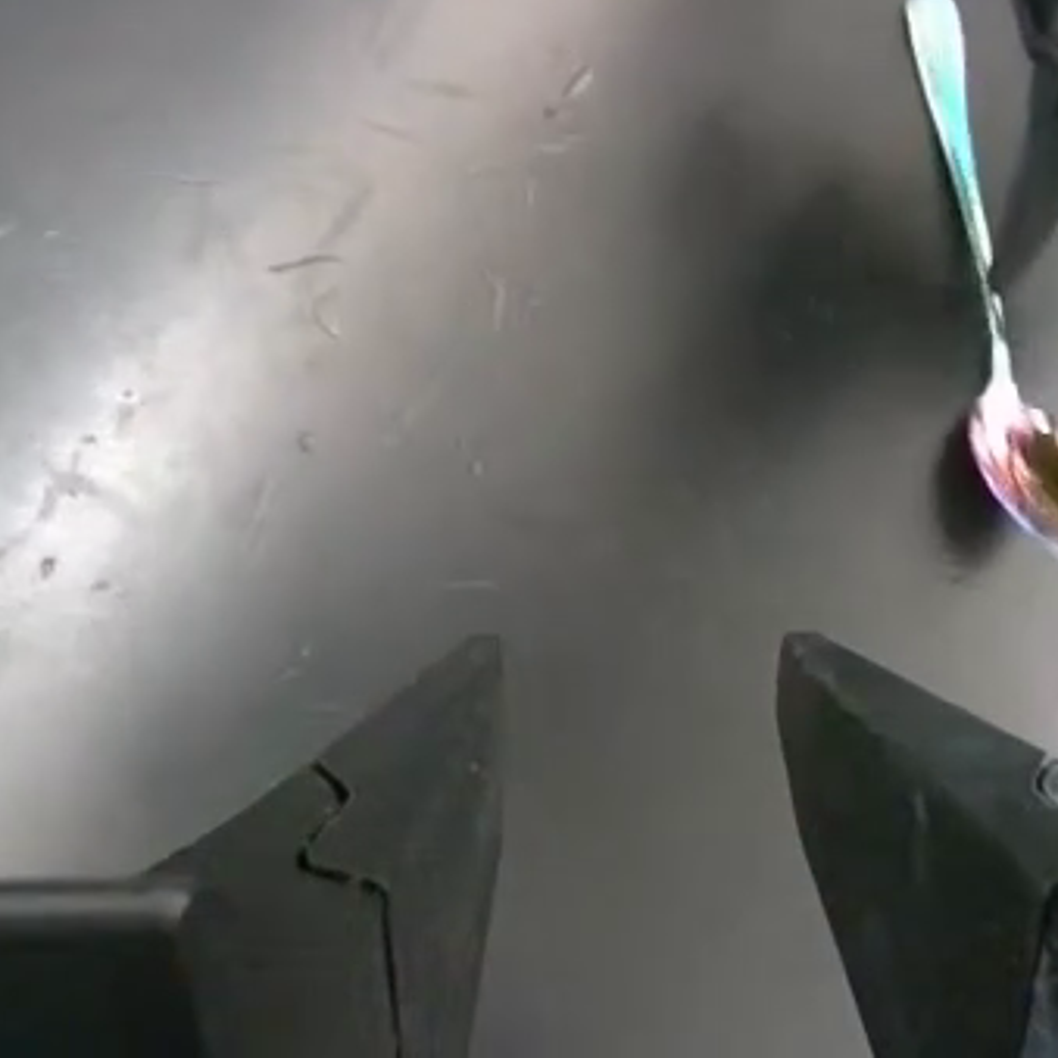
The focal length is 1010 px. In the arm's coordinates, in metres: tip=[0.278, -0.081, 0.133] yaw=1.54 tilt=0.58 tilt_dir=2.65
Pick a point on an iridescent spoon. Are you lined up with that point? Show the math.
Iridescent spoon: at (1037, 479)
Spot straight below the gripper: (440, 681)
Offset right in the picture ≈ 0.163 m
Offset up in the picture ≈ 0.054 m
Picture right, in the arm's axes = (cos(yaw), sin(yaw)) = (cos(1.54), sin(1.54)) = (0.031, 1.000)
Picture up, in the arm's axes = (-sin(yaw), cos(yaw)) = (-1.000, 0.031)
Move = offset right · picture right + offset up · picture up = 0.163 · (0.031, 1.000) + 0.054 · (-1.000, 0.031) = (-0.049, 0.165) m
Target = tip + move = (0.278, -0.081) + (-0.049, 0.165) = (0.229, 0.084) m
Distance to move = √((-0.049)² + 0.165²) = 0.172 m
Lined up (within 0.02 m)? 0.172 ≥ 0.02, so no
